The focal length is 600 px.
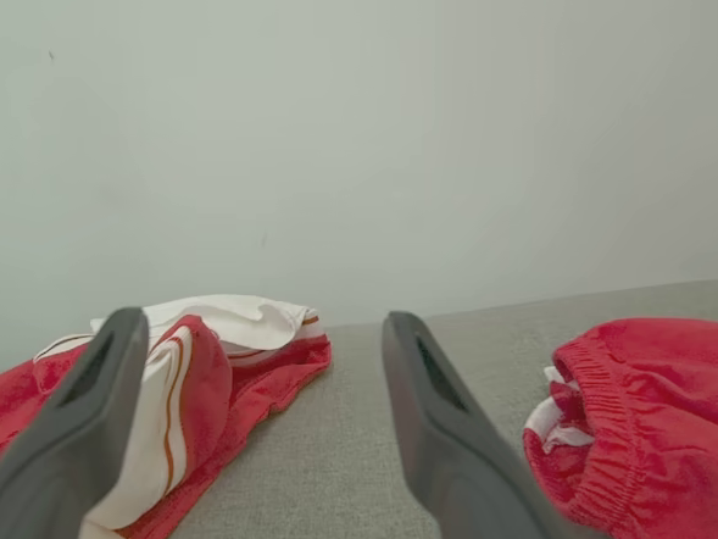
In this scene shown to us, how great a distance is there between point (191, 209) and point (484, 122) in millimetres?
305

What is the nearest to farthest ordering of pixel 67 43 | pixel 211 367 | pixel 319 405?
pixel 211 367
pixel 319 405
pixel 67 43

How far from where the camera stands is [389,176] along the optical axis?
1.986 ft

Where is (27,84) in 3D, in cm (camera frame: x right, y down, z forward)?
(-33.7, -18.8, 56.2)

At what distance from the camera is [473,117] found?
1.912ft

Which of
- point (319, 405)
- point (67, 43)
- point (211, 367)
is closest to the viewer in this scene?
point (211, 367)

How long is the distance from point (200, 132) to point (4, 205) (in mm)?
244

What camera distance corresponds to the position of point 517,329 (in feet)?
1.302

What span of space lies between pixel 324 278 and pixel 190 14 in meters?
0.299

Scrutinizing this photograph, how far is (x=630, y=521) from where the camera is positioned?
0.745 feet

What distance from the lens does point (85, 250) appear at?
63.5 centimetres

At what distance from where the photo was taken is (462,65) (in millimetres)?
562

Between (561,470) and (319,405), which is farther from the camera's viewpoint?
(319,405)

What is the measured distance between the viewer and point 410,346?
99mm

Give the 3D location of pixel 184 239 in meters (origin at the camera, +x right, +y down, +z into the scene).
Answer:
(-0.188, -0.031, 0.630)

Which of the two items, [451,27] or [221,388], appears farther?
[451,27]

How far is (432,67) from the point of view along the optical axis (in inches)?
22.17

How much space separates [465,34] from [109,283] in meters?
0.453

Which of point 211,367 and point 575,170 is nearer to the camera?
point 211,367

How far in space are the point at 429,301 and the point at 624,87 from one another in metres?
0.275

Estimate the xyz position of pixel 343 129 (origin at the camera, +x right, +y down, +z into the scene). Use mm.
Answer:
(-16, -136, 585)

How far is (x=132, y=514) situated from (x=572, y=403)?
197 millimetres

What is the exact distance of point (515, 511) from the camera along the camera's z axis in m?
0.071
